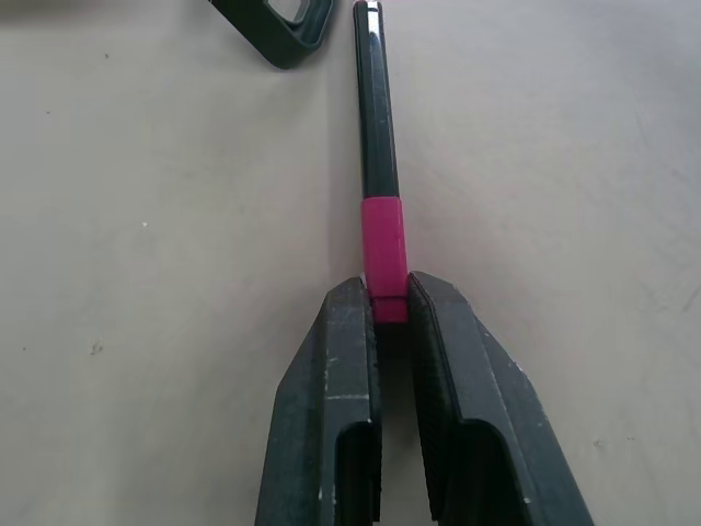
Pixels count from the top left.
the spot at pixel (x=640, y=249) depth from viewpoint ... 11.2 centimetres
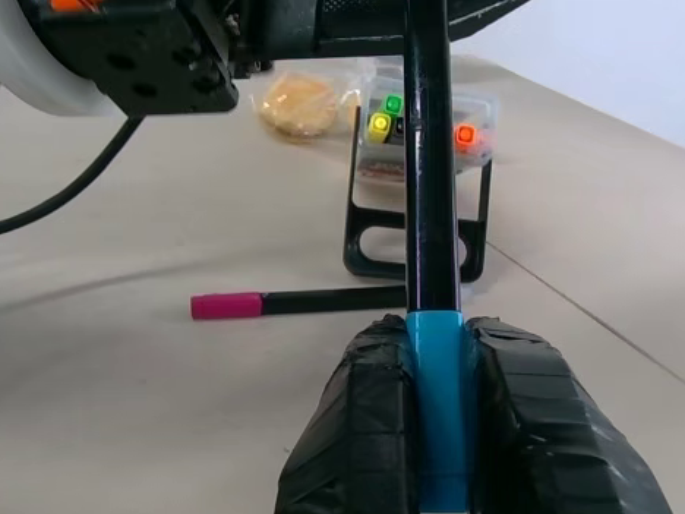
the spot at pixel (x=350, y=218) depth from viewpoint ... 29.5 centimetres
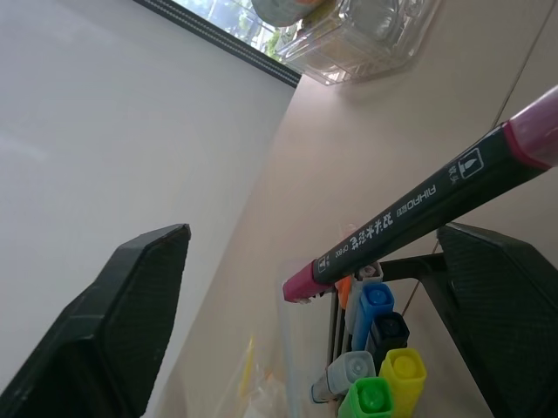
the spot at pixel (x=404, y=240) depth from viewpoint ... 9.4 centimetres
